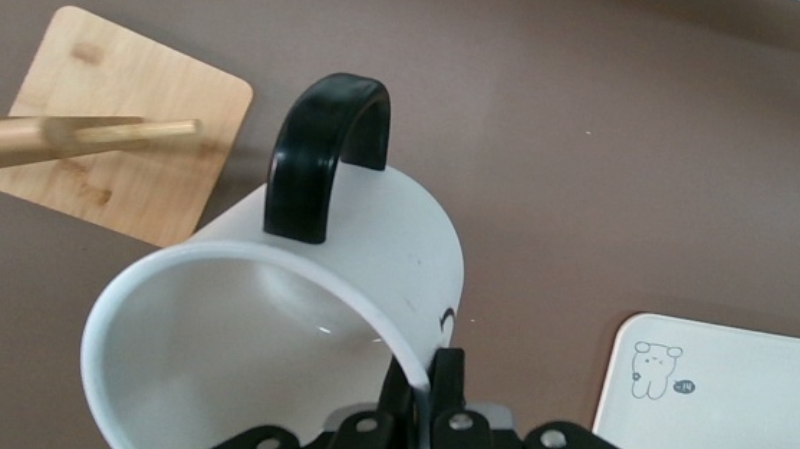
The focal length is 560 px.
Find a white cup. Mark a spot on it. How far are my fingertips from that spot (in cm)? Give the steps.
Where the fingertips would meet: pixel (429, 381), depth ≈ 16.4 cm
White cup: pixel (244, 326), depth ≈ 19.4 cm
Forward = object depth − fingertip depth = 19.4 − 16.4 = 3.0 cm
Right of the fingertips ≈ -6.7 cm
Down from the fingertips ≈ -0.8 cm
Total distance = √(forward² + right² + down²) = √(3.0² + (-6.7)² + (-0.8)²) = 7.4 cm
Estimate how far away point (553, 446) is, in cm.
10.7
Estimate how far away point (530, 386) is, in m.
0.572
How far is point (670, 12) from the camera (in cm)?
57.0
